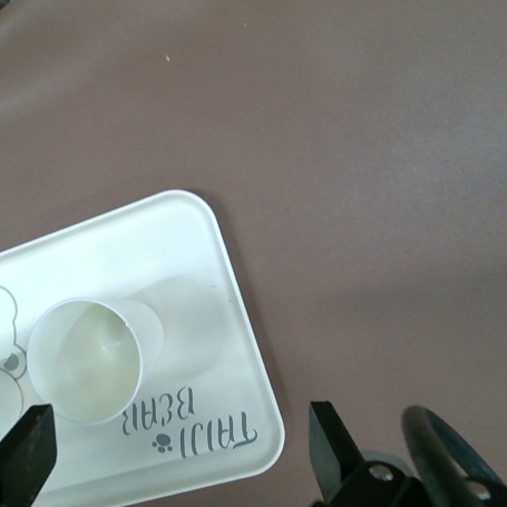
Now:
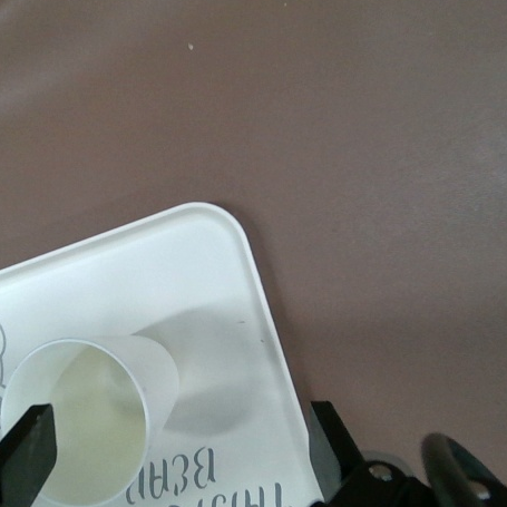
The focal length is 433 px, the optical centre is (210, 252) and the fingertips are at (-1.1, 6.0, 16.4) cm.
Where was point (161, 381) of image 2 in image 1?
[149, 332]
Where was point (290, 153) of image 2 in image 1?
[250, 148]
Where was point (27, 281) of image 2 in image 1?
[32, 257]
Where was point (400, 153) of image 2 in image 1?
[337, 148]
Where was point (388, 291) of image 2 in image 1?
[328, 259]
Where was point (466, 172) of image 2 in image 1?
[388, 164]
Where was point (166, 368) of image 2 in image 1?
[153, 324]
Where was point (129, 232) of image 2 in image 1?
[118, 215]
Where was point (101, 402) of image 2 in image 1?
[101, 352]
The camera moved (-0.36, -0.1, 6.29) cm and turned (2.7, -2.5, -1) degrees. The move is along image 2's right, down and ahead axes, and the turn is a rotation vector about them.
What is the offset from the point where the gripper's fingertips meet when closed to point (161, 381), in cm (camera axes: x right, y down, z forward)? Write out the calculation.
Match in image 1: (149, 332)
Lens distortion: small
With the camera's turn undone = (149, 332) rotated by (-2.7, 2.5, 1) degrees = (166, 352)
Parallax in y = 352 - 381 = -29 px
Pixels from centre = 352 - 252 = 100 px
Depth = (focal length * move down - pixels from centre * move ahead) / parallax = (433 * (-0.1) - 100 * 6.29) / (-29) = (-43.3 - 629) / (-29) = -672.3 / (-29) = 23.2 cm
Right of the camera = (x - centre x) * depth / focal length = (161 - 210) * 23.2 / 433 = -2.6 cm
Down from the camera = (y - centre y) * depth / focal length = (381 - 252) * 23.2 / 433 = 6.9 cm
From the fingertips = (right, down, depth) - fingertips = (-2.6, 6.9, 23.2) - (-1.1, 6.0, 16.4) = (-1.5, 0.9, 6.8) cm
Is that point where the fingertips would close? no
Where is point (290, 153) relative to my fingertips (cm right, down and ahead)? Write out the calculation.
Match in image 1: (250, 148)
Lens distortion: small
With the camera's turn undone = (250, 148) rotated by (-2.7, 2.5, 1) degrees = (270, 170)
Parallax in x = 270 - 290 = -20 px
Pixels from centre = 270 - 210 = 60 px
Depth = (focal length * move right - pixels from centre * move ahead) / parallax = (433 * (-0.36) - 60 * 6.29) / (-20) = (-155.88 - 377.4) / (-20) = -533.28 / (-20) = 26.7 cm
Right of the camera = (x - centre x) * depth / focal length = (290 - 210) * 26.7 / 433 = 4.9 cm
Down from the camera = (y - centre y) * depth / focal length = (153 - 252) * 26.7 / 433 = -6.1 cm
From the fingertips = (right, down, depth) - fingertips = (4.9, -6.1, 26.7) - (-1.1, 6.0, 16.4) = (6.0, -12.1, 10.3) cm
Is that point where the fingertips would close? no
